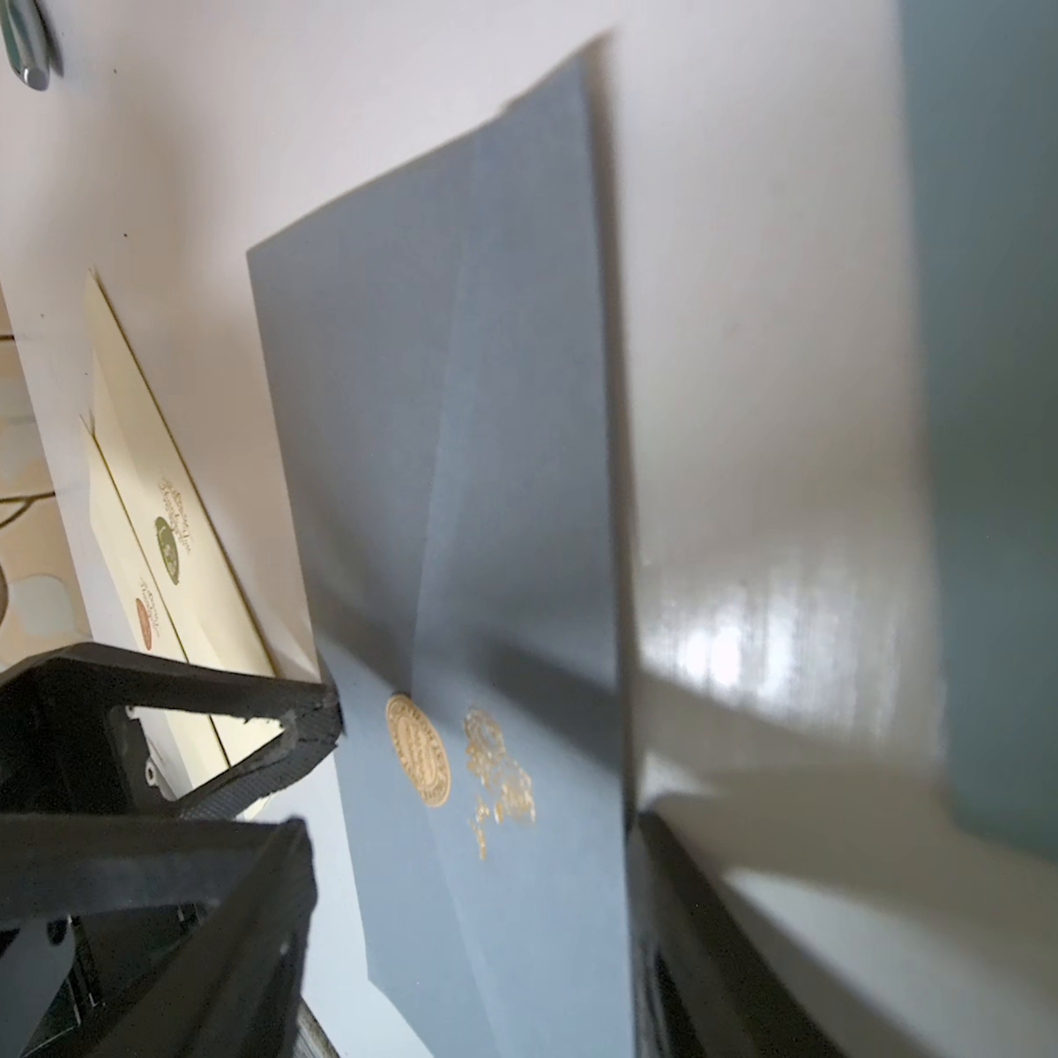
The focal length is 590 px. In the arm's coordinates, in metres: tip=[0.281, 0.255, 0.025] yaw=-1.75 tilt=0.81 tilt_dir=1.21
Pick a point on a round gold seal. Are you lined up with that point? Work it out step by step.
Round gold seal: at (417, 743)
Spot straight below the gripper: (546, 791)
Error right in the image: about -0.038 m
Error up in the image: about -0.013 m, ignoring height (the point only appears above the landing spot because of the viewpoint)
Image right, in the arm's axes = (cos(yaw), sin(yaw)) = (cos(-1.75), sin(-1.75)) = (-0.178, -0.984)
Image up, in the arm's axes = (-sin(yaw), cos(yaw)) = (0.984, -0.178)
Move = error right * image right + error up * image up = -0.038 * (-0.178, -0.984) + (-0.013) * (0.984, -0.178) = (-0.006, 0.040) m
Goal = tip + move = (0.281, 0.255) + (-0.006, 0.040) = (0.275, 0.295) m
Length of the move = sqrt((-0.006)^2 + 0.040^2) = 0.040 m
Lined up (within 0.02 m)? 0.040 >= 0.02, so no
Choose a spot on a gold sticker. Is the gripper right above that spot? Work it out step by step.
Gold sticker: at (499, 773)
Spot straight below the gripper: (546, 791)
Error right in the image: about -0.012 m
Error up in the image: about -0.003 m
Image right, in the arm's axes = (cos(yaw), sin(yaw)) = (cos(-1.75), sin(-1.75)) = (-0.178, -0.984)
Image up, in the arm's axes = (-sin(yaw), cos(yaw)) = (0.984, -0.178)
Move = error right * image right + error up * image up = -0.012 * (-0.178, -0.984) + (-0.003) * (0.984, -0.178) = (-0.001, 0.012) m
Goal = tip + move = (0.281, 0.255) + (-0.001, 0.012) = (0.280, 0.267) m
Length of the move = sqrt((-0.001)^2 + 0.012^2) = 0.012 m
Lined up (within 0.02 m)? 0.012 < 0.02, so yes
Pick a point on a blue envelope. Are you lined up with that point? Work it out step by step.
Blue envelope: at (428, 292)
Spot straight below the gripper: (546, 791)
Error right in the image: about -0.027 m
Error up in the image: about 0.081 m
Image right, in the arm's axes = (cos(yaw), sin(yaw)) = (cos(-1.75), sin(-1.75)) = (-0.178, -0.984)
Image up, in the arm's axes = (-sin(yaw), cos(yaw)) = (0.984, -0.178)
Move = error right * image right + error up * image up = -0.027 * (-0.178, -0.984) + 0.081 * (0.984, -0.178) = (0.085, 0.012) m
Goal = tip + move = (0.281, 0.255) + (0.085, 0.012) = (0.366, 0.267) m
Length of the move = sqrt(0.085^2 + 0.012^2) = 0.086 m
Lined up (within 0.02 m)? 0.086 >= 0.02, so no
